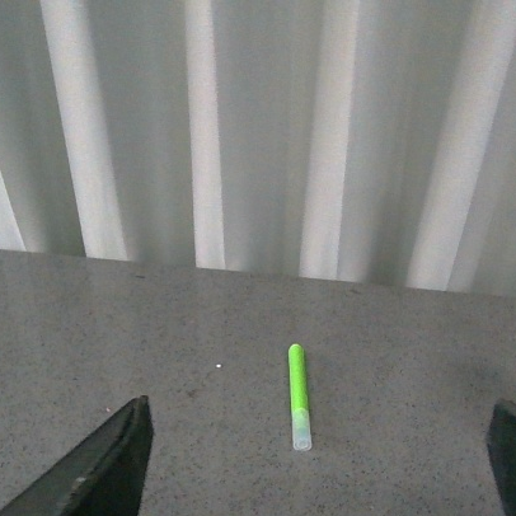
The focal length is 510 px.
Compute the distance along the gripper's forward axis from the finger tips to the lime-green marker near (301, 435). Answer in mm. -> Approx. 242 millimeters.
